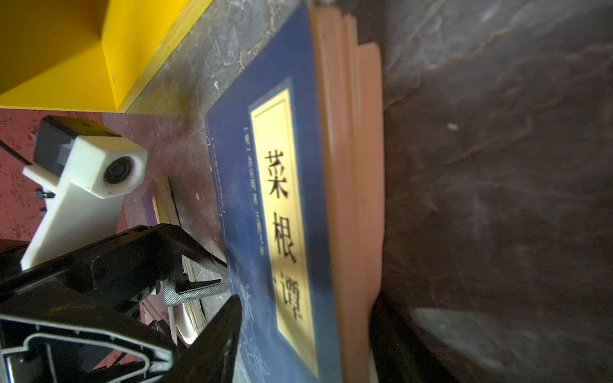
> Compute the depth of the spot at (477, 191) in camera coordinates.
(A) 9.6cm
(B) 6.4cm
(B) 6.4cm
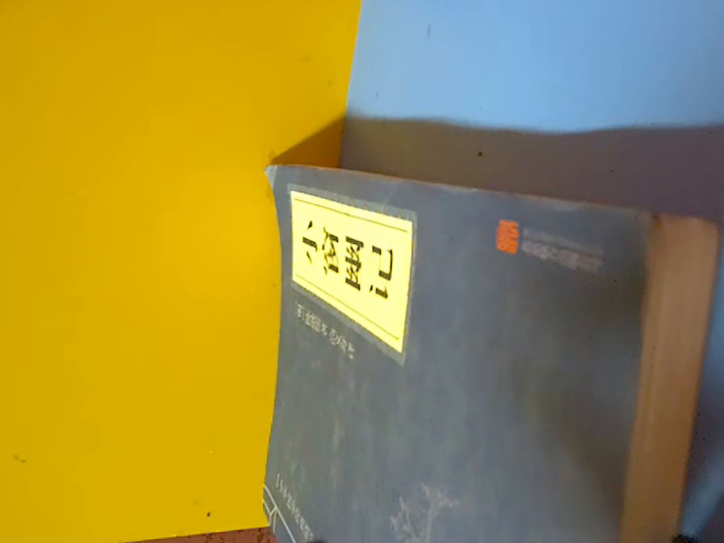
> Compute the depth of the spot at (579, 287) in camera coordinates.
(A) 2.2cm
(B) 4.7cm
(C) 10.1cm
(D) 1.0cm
(C) 10.1cm
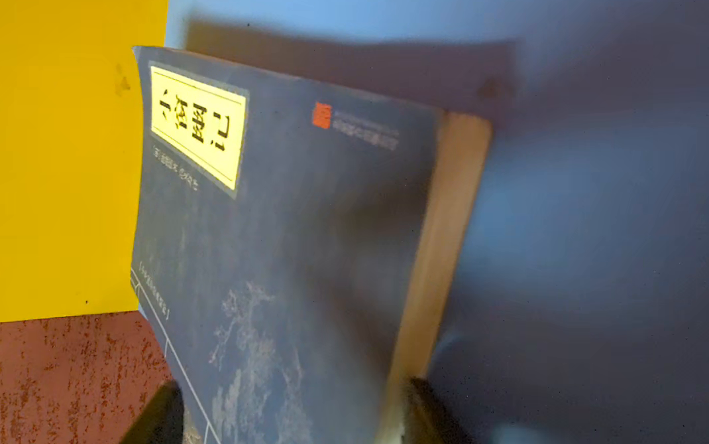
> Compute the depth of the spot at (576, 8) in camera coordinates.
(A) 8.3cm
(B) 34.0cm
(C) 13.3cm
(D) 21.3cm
(A) 8.3cm
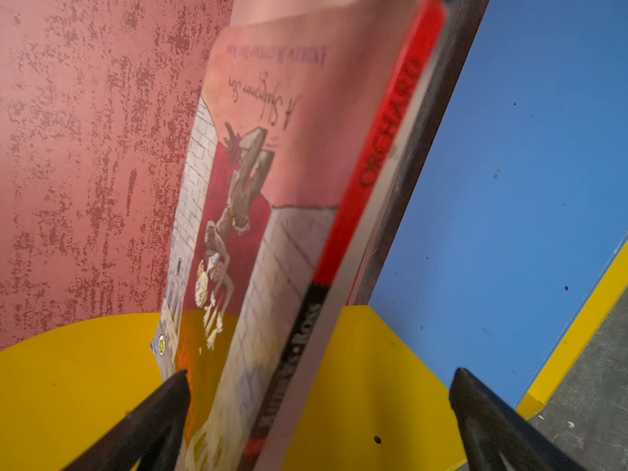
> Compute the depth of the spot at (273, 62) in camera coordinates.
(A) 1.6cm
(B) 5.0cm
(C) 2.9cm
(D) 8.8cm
(D) 8.8cm
